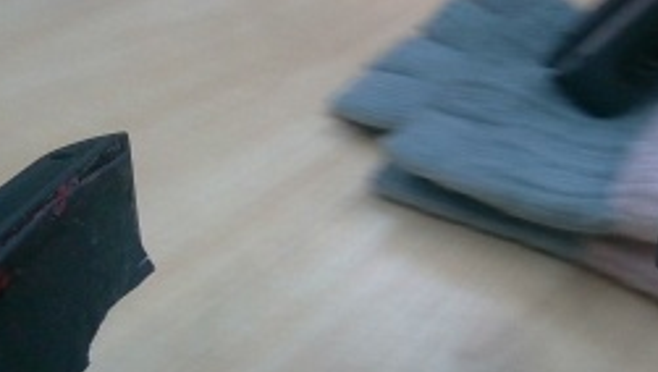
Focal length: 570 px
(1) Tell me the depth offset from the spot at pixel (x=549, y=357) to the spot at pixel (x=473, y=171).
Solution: 2.1 centimetres
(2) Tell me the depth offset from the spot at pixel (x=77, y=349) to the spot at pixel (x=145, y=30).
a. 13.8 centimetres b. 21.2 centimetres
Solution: b
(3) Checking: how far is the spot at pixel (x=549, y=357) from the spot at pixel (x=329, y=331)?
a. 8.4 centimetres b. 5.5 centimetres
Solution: b
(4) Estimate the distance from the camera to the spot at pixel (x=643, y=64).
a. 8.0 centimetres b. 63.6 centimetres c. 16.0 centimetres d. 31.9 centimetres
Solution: c
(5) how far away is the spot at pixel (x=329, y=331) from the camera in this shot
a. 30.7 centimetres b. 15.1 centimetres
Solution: b
